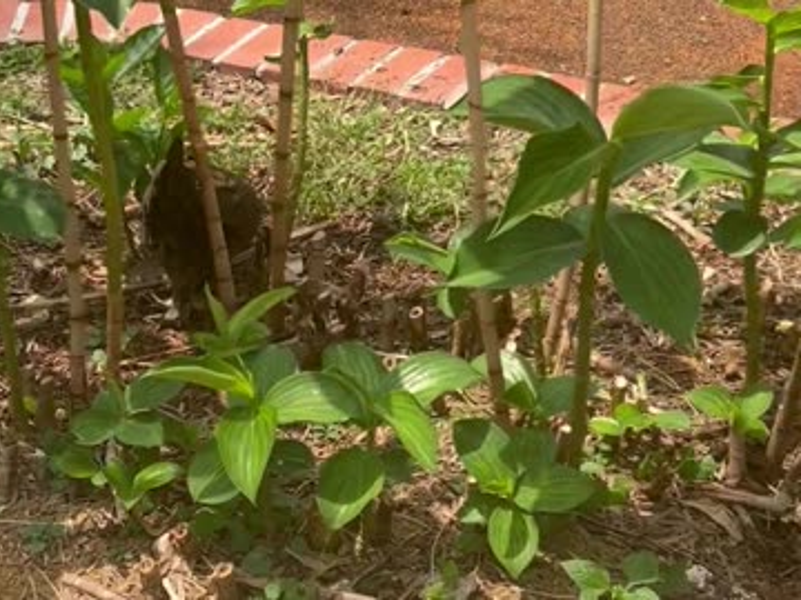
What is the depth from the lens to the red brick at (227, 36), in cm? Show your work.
Edges: (190, 56), (249, 20)
Actual span across the line of sight ≈ 14.7 cm
Span in pixels = √((249 − 190)² + (56 − 20)²) = 69 px
Focal length ≈ 1500 px
Depth = focal length × actual span ÷ span in pixels = 1500 × 14.7 ÷ 69 = 319.6 cm
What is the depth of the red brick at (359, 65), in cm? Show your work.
Edges: (312, 78), (398, 46)
Actual span across the line of sight ≈ 18.8 cm
Span in pixels = √((398 − 312)² + (78 − 46)²) = 92 px
Depth = focal length × actual span ÷ span in pixels = 1500 × 18.8 ÷ 92 = 306.5 cm
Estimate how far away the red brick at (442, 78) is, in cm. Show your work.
Edges: (400, 96), (497, 66)
Actual span across the line of sight ≈ 20.3 cm
Span in pixels = √((497 − 400)² + (96 − 66)²) = 102 px
Depth = focal length × actual span ÷ span in pixels = 1500 × 20.3 ÷ 102 = 298.5 cm
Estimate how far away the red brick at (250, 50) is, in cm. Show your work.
Edges: (221, 65), (281, 24)
Actual span across the line of sight ≈ 15.0 cm
Span in pixels = √((281 − 221)² + (65 − 24)²) = 73 px
Depth = focal length × actual span ÷ span in pixels = 1500 × 15.0 ÷ 73 = 308.2 cm
